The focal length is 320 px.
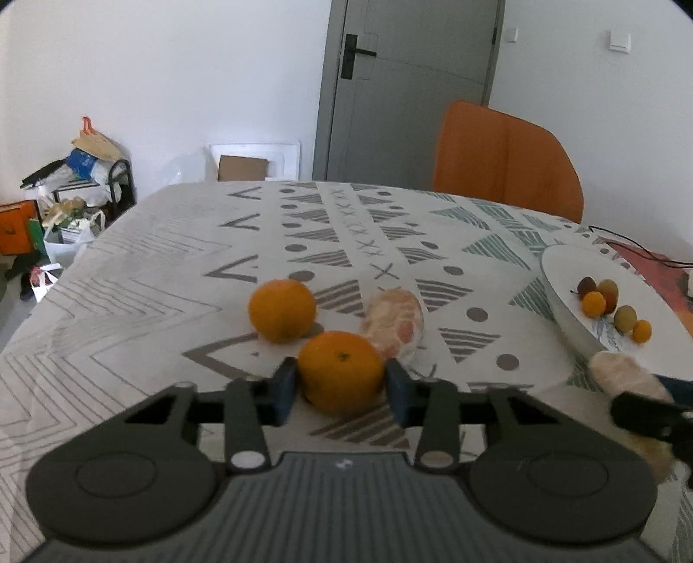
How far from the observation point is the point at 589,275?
268mm

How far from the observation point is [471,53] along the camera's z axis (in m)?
1.224

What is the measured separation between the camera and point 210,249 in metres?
0.254

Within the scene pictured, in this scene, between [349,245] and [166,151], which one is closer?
[349,245]

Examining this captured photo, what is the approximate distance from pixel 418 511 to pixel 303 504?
0.020m

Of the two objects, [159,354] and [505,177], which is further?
[505,177]

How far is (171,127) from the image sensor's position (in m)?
1.280

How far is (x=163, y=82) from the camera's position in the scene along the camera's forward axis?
1132 mm

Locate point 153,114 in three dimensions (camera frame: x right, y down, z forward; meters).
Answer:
(-0.945, -0.864, 1.215)

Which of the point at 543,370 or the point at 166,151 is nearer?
the point at 543,370

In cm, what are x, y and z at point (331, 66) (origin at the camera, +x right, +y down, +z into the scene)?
(-6.1, -103.1, 123.1)

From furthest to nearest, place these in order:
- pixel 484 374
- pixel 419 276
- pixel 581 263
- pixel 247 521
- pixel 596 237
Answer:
1. pixel 596 237
2. pixel 581 263
3. pixel 419 276
4. pixel 484 374
5. pixel 247 521

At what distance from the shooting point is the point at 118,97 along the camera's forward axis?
1104 millimetres

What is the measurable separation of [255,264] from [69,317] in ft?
0.500

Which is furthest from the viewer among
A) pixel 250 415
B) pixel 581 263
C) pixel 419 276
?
pixel 581 263

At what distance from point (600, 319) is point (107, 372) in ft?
1.278

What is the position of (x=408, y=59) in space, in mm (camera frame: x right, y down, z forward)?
(304, -1108, 1238)

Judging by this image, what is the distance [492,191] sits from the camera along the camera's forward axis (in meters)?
0.685

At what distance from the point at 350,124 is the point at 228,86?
2.040 ft

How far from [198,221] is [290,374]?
0.236m

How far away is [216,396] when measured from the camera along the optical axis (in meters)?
0.094

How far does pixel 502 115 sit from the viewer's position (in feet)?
2.167

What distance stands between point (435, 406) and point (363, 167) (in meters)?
1.612
